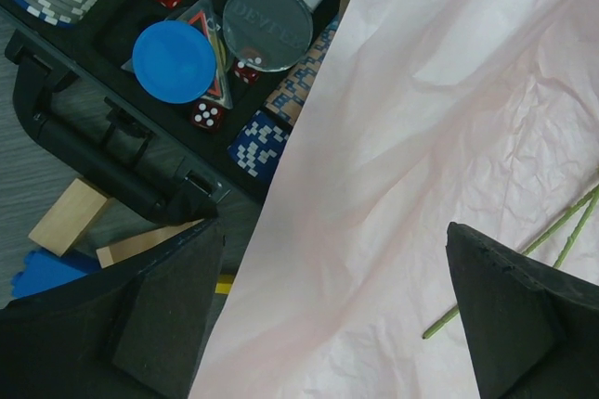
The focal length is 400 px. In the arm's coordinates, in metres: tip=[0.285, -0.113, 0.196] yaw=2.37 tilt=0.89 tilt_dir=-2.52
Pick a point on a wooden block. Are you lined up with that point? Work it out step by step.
Wooden block: pixel (63, 226)
Spot straight below the gripper: (307, 211)
Error right in the picture ≈ -0.153 m
Error up in the picture ≈ -0.015 m
Picture right, in the arm's axes = (cos(yaw), sin(yaw)) = (cos(2.37), sin(2.37)) = (-0.717, 0.697)
Picture up, in the arm's axes = (-sin(yaw), cos(yaw)) = (-0.697, -0.717)
Move = error right · picture right + error up · picture up = -0.153 · (-0.717, 0.697) + (-0.015) · (-0.697, -0.717) = (0.120, -0.096) m
Goal = tip + move = (0.285, -0.113) + (0.120, -0.096) = (0.405, -0.209) m
Length of the move = √(0.120² + (-0.096)²) = 0.154 m
Lined up (within 0.02 m)? 0.154 ≥ 0.02, so no
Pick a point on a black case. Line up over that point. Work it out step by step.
Black case: pixel (58, 55)
Spot straight below the gripper: (307, 211)
Error right in the picture ≈ -0.143 m
Error up in the picture ≈ 0.092 m
Picture right, in the arm's axes = (cos(yaw), sin(yaw)) = (cos(2.37), sin(2.37)) = (-0.717, 0.697)
Picture up, in the arm's axes = (-sin(yaw), cos(yaw)) = (-0.697, -0.717)
Move = error right · picture right + error up · picture up = -0.143 · (-0.717, 0.697) + 0.092 · (-0.697, -0.717) = (0.038, -0.166) m
Goal = tip + move = (0.285, -0.113) + (0.038, -0.166) = (0.323, -0.279) m
Length of the move = √(0.038² + (-0.166)²) = 0.170 m
Lined up before moving (within 0.02 m)? 0.170 ≥ 0.02, so no
